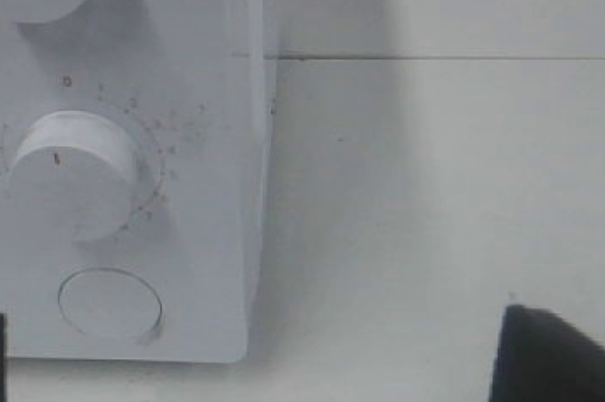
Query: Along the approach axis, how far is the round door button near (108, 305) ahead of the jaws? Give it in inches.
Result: approx. 6.0 in
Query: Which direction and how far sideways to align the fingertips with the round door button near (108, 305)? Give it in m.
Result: left 0.045 m
